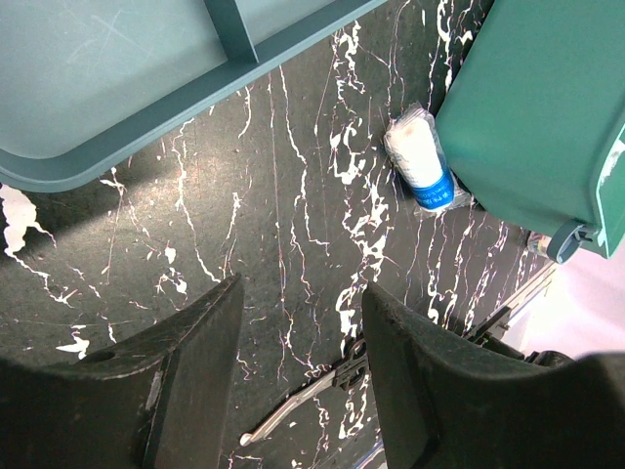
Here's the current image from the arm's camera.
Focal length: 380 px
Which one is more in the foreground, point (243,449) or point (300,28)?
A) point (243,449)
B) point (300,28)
B
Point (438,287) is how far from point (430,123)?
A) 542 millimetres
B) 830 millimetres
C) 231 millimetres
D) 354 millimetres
C
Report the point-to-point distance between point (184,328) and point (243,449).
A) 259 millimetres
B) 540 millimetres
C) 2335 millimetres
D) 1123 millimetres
A
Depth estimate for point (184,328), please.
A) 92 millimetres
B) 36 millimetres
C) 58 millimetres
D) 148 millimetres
A
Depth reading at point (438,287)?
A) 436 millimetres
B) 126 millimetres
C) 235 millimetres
A
